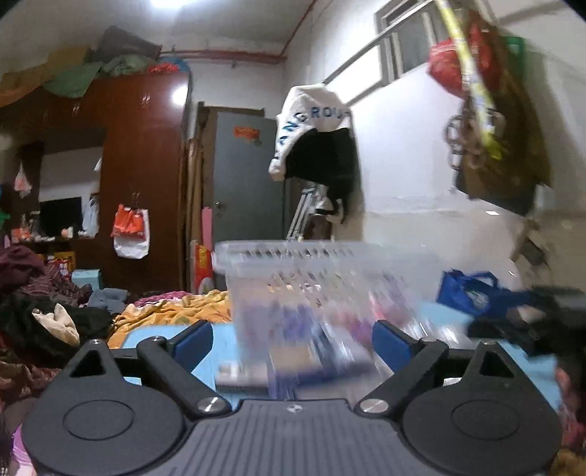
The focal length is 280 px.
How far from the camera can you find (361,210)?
1509 mm

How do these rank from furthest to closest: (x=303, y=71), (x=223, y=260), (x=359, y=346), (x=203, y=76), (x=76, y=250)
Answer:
(x=203, y=76) → (x=303, y=71) → (x=76, y=250) → (x=223, y=260) → (x=359, y=346)

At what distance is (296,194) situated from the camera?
277.5 cm

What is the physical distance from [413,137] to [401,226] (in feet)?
1.339

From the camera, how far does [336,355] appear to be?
0.215 meters

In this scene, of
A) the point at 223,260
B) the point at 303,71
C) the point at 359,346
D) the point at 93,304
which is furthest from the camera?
the point at 303,71

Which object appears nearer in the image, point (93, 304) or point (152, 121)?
point (93, 304)

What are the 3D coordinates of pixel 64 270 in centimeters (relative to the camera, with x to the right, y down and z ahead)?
(-205.3, 24.1, 182.3)

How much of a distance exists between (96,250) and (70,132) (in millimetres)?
1216

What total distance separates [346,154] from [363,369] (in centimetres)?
146.0

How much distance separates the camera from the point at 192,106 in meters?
2.731

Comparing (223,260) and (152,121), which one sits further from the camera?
(152,121)

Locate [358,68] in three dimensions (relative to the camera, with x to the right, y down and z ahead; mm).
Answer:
(405, -1072, 1459)

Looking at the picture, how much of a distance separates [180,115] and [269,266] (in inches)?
98.79

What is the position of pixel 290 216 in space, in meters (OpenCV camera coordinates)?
(-0.031, -0.226, 2.911)

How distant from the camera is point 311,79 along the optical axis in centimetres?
217.4

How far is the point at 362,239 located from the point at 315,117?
2.461 ft

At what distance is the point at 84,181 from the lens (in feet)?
7.615

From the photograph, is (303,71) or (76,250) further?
(303,71)

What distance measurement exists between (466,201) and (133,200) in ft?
7.999

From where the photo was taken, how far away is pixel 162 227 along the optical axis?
7.440ft

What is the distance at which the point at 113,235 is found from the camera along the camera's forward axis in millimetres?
2057

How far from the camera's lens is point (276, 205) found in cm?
293.4
